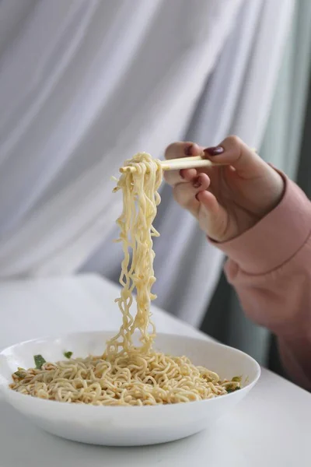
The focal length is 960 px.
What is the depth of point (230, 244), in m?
0.968
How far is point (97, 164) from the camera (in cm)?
115.2
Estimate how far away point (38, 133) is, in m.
1.102
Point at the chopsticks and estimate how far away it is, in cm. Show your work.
Location: (182, 163)
Opposite edges: (120, 170), (255, 151)
Apparent size = sqrt((255 - 120)**2 + (170 - 151)**2) = 136 px
Physical size ~ 12.0 cm
Depth = focal length * physical size / apparent size = 960 * 12.0 / 136 = 84.7 cm
